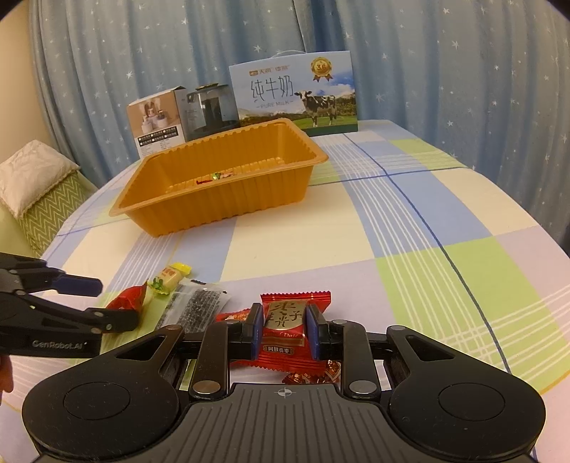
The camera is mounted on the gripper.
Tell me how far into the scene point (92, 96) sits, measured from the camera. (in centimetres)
88.4 centimetres.

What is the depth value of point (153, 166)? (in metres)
0.417 metres.

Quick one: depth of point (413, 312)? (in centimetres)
18.3 centimetres.

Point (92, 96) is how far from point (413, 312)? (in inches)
57.6 inches.

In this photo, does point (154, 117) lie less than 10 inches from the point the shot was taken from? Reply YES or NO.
NO.

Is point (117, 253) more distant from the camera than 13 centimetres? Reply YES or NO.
YES.

